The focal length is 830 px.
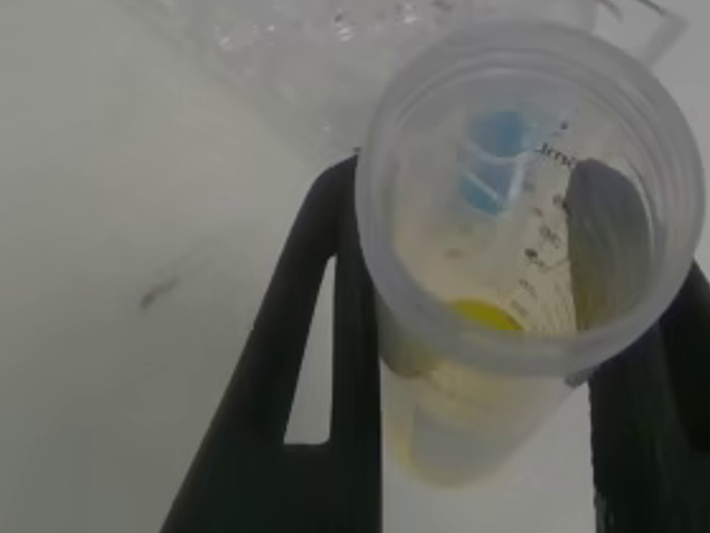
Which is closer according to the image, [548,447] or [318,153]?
[548,447]

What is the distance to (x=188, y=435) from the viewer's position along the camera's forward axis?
281 millimetres

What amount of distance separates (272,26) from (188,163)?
65 mm

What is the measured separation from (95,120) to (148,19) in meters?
0.05

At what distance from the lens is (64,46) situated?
0.34 meters

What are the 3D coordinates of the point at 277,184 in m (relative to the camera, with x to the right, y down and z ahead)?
(-0.028, -0.031, 0.309)

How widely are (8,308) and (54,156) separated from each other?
6.1 cm

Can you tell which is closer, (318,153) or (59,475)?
(59,475)

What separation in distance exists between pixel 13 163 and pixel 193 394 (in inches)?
4.60

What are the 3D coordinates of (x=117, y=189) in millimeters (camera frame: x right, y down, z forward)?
(-88, -29, 313)

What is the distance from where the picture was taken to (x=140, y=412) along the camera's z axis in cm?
28.5

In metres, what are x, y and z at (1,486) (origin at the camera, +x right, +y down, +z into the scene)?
(-0.115, 0.072, 0.281)

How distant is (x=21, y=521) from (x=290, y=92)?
0.18 m

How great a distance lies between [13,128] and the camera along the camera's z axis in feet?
1.07

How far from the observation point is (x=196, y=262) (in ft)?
0.99

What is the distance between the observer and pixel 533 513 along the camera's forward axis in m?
0.26

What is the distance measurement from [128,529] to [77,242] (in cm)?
10.3

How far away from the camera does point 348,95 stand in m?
0.31

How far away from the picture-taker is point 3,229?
12.26 inches

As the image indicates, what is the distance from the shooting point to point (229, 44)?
1.076ft

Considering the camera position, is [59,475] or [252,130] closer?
[59,475]
